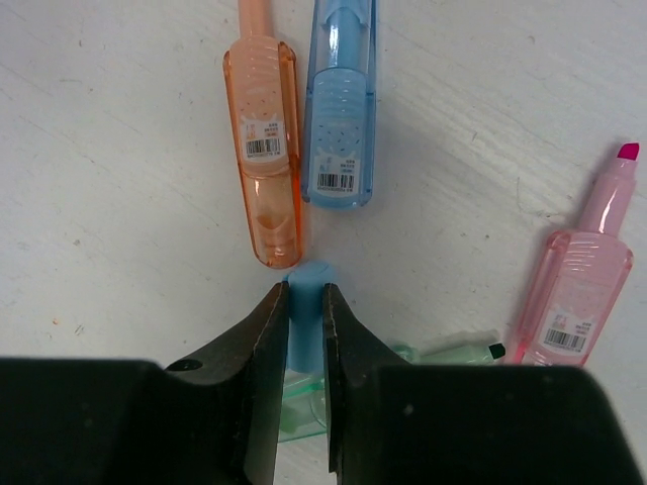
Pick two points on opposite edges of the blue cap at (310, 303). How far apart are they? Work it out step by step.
True size ≈ 4.3 cm
Edge pixels: (310, 262), (310, 373)
Size in pixels = 373 - 262 = 111 px
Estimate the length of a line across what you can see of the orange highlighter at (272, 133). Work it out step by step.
True size ≈ 2.4 cm
Edge pixels: (233, 135), (298, 132)
Size in pixels = sqrt((298 - 233)^2 + (135 - 132)^2) = 65 px
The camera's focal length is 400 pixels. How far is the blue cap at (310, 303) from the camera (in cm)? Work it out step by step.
Depth = focal length * true size / size in pixels = 400 * 4.3 / 111 = 15.5 cm
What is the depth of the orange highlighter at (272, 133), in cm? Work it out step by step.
Depth = focal length * true size / size in pixels = 400 * 2.4 / 65 = 14.8 cm
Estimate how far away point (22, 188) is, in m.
0.185
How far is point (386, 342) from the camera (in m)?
0.167
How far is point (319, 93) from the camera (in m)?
0.139
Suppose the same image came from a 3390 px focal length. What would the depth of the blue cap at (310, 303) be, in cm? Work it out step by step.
Depth = focal length * true size / size in pixels = 3390 * 4.3 / 111 = 131.3 cm
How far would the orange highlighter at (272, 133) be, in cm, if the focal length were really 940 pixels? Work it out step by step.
Depth = focal length * true size / size in pixels = 940 * 2.4 / 65 = 34.7 cm
